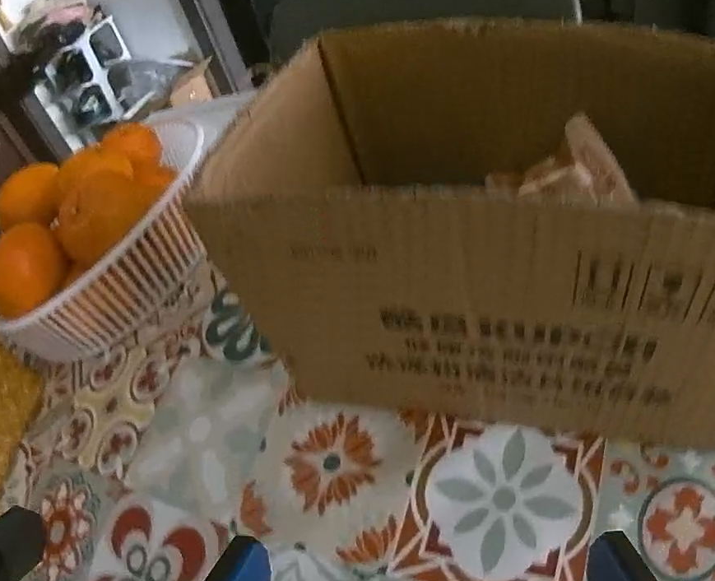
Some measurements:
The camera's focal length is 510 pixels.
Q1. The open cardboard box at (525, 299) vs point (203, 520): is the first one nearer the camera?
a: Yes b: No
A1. a

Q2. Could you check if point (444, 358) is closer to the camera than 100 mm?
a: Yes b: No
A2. b

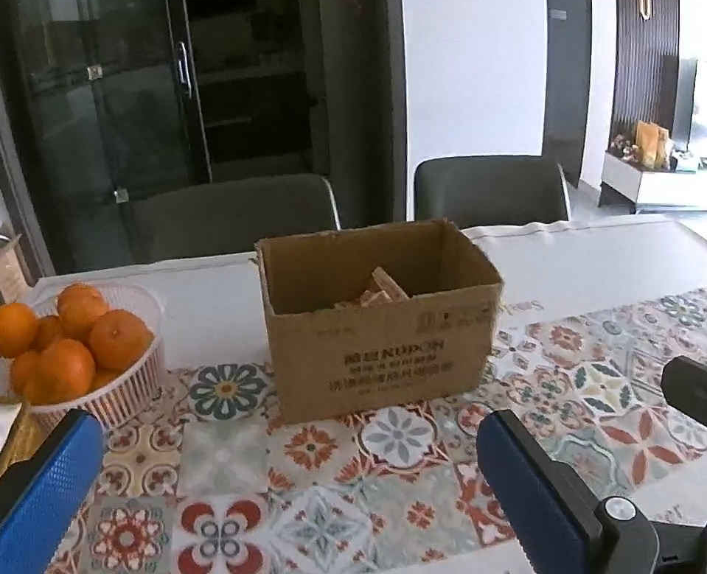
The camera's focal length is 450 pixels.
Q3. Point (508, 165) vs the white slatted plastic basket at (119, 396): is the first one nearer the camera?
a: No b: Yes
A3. a

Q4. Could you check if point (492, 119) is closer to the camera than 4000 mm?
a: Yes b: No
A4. a

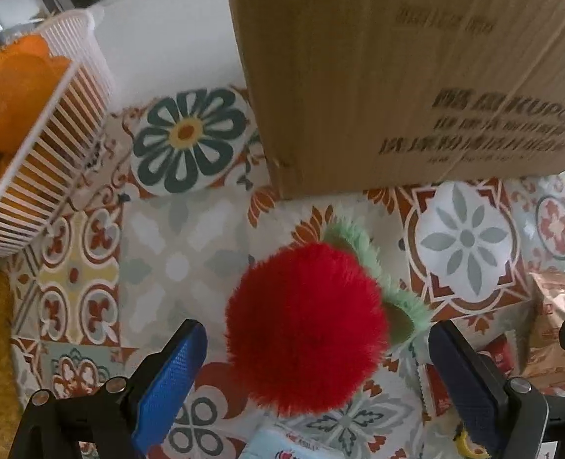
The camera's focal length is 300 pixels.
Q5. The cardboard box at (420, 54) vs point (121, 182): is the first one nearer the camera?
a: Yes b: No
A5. a

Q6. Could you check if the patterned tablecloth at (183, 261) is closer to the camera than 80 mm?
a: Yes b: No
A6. b

